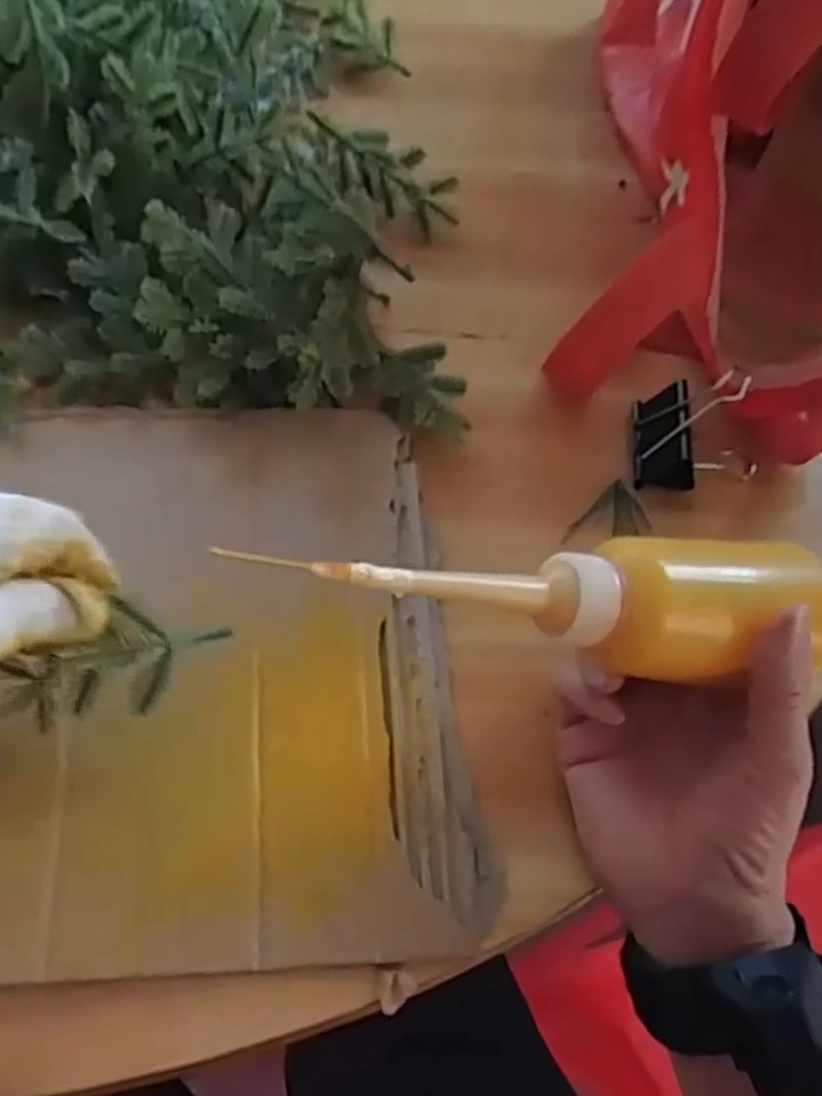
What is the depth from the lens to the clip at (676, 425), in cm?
40.1
